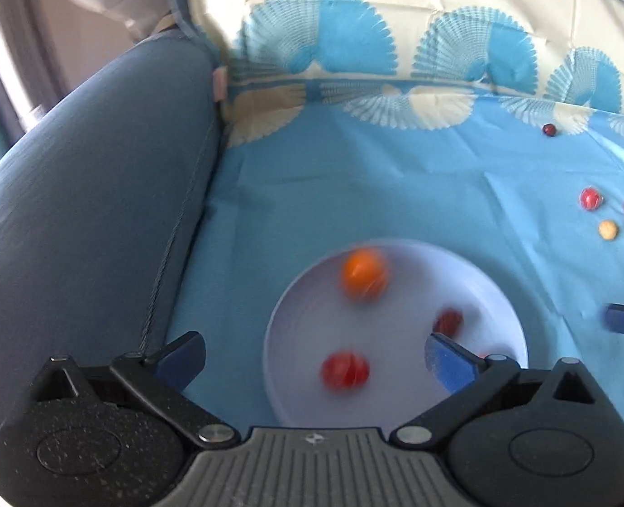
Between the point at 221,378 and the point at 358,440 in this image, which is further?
the point at 221,378

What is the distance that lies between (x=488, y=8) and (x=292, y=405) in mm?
634

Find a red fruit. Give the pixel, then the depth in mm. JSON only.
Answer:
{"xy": [345, 370], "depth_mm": 215}

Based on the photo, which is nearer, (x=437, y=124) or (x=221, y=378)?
(x=221, y=378)

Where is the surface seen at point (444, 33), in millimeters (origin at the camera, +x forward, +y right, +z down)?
(438, 216, -363)

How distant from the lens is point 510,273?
28.5cm

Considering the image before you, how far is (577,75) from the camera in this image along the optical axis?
0.45 meters

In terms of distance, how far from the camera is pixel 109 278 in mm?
197

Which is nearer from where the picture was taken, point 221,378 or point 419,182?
point 221,378

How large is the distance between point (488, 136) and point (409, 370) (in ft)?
1.27

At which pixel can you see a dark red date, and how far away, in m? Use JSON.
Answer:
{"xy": [449, 321], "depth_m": 0.248}

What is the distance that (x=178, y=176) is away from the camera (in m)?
0.32

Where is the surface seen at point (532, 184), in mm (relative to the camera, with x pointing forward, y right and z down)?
(364, 287, -90)

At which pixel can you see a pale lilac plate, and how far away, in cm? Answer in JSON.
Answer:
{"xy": [497, 296], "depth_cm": 24.5}

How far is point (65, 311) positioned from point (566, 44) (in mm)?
817

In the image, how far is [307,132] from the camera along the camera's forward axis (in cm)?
45.7

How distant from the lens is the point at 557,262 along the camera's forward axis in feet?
0.94

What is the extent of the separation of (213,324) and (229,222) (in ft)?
0.41

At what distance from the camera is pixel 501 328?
232 mm

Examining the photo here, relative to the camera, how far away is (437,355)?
122 mm
